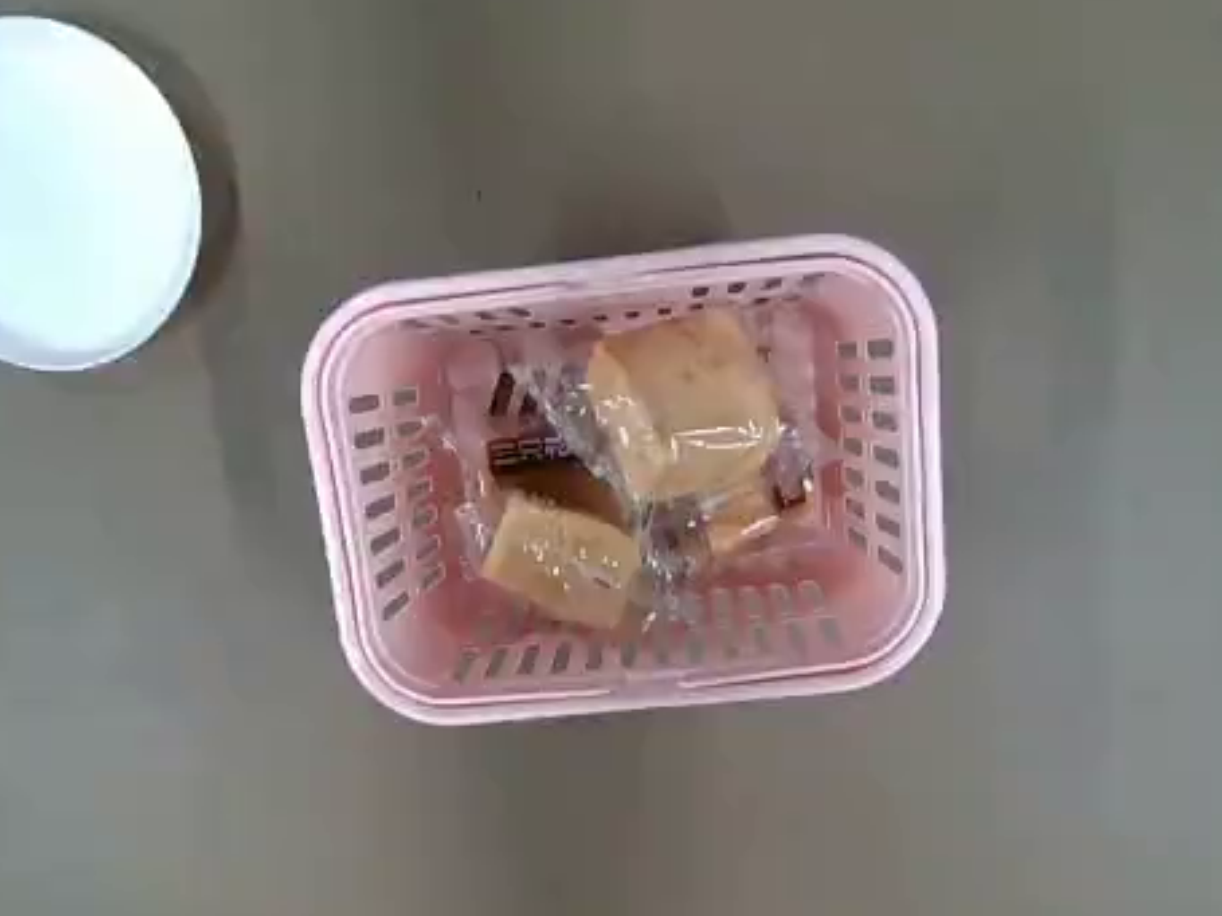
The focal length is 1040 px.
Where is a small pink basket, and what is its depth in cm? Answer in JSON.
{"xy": [828, 619], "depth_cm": 51.8}
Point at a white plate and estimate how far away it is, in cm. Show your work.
Location: (38, 197)
Opposite edges: (38, 20), (38, 369)
Size in the image = 369 - 20 = 349 px
Physical size ≈ 18.6 cm
Depth = focal length * physical size / size in the image = 1040 * 18.6 / 349 = 55.4 cm
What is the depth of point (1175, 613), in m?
0.607
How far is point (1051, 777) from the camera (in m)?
0.634
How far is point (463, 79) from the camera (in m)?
0.562
